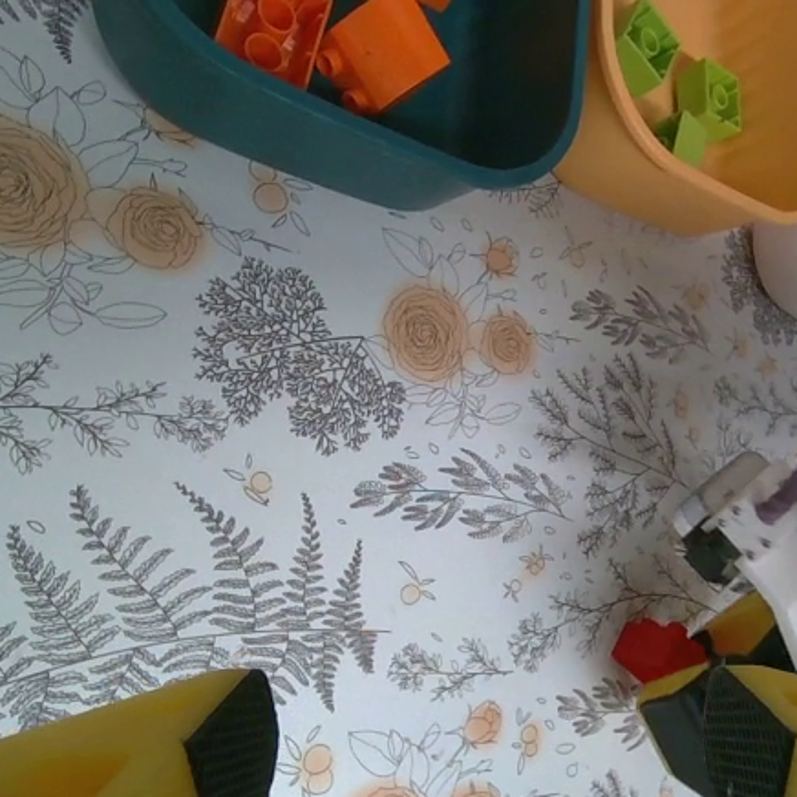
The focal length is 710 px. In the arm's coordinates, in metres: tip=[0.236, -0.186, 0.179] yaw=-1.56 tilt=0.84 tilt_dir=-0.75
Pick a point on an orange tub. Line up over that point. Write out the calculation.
Orange tub: at (765, 174)
Where the gripper would land: (167, 602)
Offset right in the image ≈ 0.283 m
Offset up in the image ≈ 0.207 m
Image right, in the arm's axes = (cos(yaw), sin(yaw)) = (cos(-1.56), sin(-1.56)) = (0.011, -1.000)
Image up, in the arm's axes = (-sin(yaw), cos(yaw)) = (1.000, 0.011)
Move = offset right · image right + offset up · image up = 0.283 · (0.011, -1.000) + 0.207 · (1.000, 0.011) = (0.210, -0.281) m
Goal = tip + move = (0.236, -0.186) + (0.210, -0.281) = (0.446, -0.467) m
Distance to move = √(0.210² + (-0.281)²) = 0.351 m
Lined up to begin with (within 0.02 m)? 0.351 ≥ 0.02, so no
